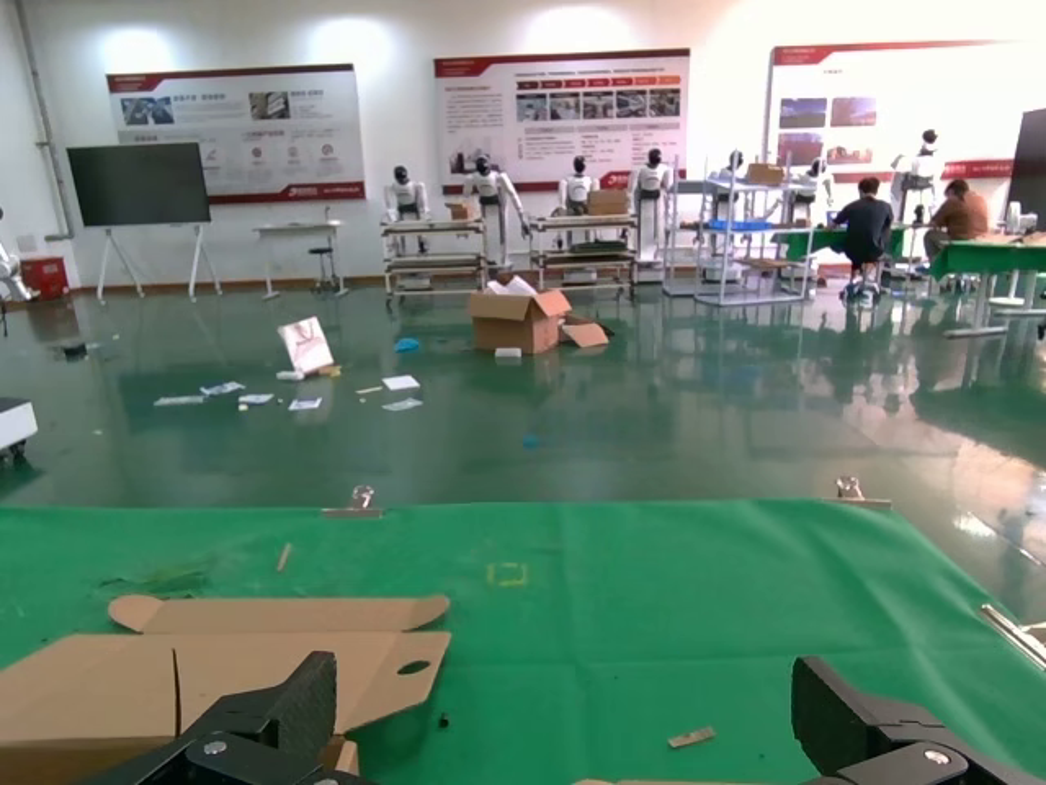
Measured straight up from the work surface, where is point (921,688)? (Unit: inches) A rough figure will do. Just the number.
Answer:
0
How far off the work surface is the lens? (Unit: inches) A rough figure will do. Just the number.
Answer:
14
